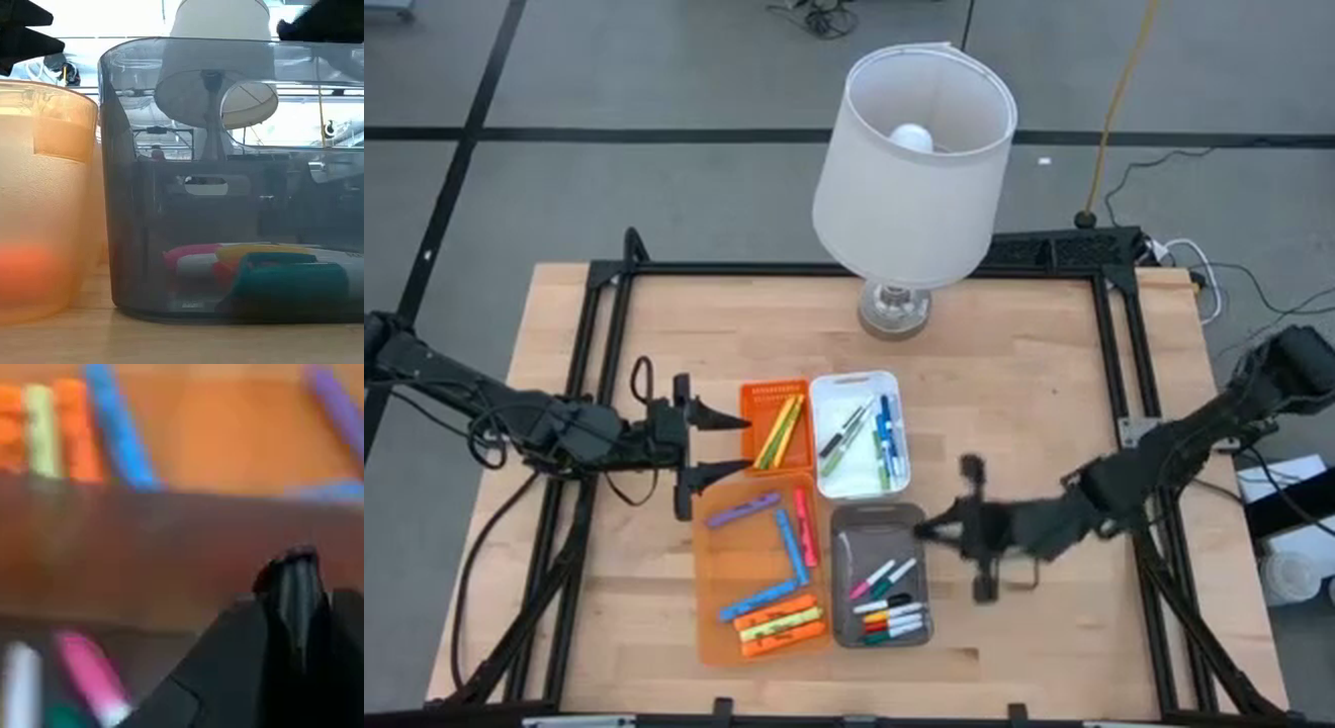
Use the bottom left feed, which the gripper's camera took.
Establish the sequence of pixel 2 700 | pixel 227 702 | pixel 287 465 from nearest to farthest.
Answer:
pixel 227 702 < pixel 2 700 < pixel 287 465

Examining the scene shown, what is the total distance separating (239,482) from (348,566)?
4.55 inches

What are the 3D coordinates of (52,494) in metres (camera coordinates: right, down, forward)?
(-0.046, -0.019, 0.243)

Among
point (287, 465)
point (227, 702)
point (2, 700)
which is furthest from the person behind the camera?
point (287, 465)

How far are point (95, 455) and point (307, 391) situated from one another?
148 mm

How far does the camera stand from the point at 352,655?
0.270ft

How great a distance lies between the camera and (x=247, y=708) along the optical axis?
0.223ft

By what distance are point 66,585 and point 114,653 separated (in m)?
0.04

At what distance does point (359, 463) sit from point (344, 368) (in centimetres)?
8.4

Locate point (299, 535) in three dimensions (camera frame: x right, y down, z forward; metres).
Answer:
(0.045, -0.004, 0.252)

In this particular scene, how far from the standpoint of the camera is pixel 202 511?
24.5cm

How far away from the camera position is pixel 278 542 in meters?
0.26

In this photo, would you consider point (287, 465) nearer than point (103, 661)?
No

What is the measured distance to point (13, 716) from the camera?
248mm

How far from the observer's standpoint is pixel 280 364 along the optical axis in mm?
423

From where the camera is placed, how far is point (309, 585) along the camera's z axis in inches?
3.58

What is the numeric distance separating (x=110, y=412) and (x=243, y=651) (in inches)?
11.70

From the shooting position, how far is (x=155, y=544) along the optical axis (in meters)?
0.26

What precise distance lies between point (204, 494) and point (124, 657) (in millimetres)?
85

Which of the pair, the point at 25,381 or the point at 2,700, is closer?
the point at 2,700

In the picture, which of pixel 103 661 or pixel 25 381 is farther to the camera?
pixel 25 381

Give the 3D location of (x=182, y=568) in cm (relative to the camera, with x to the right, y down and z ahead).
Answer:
(0.1, 0.9, 27.0)

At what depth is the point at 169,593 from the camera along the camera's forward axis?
0.925ft
